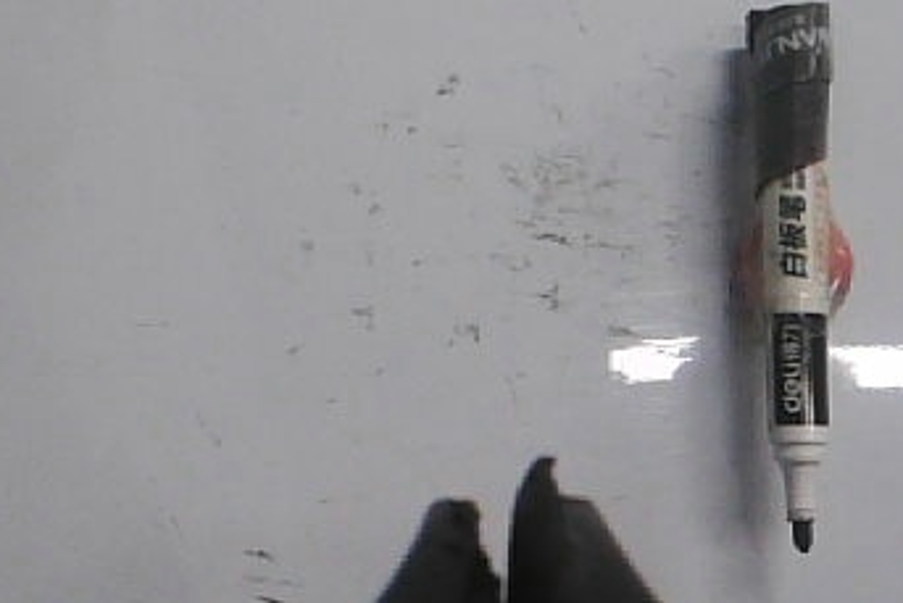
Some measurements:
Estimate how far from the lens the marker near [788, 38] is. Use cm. 32.8 cm
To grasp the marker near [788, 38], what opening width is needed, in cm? 1.7 cm
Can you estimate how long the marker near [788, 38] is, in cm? 13.0 cm
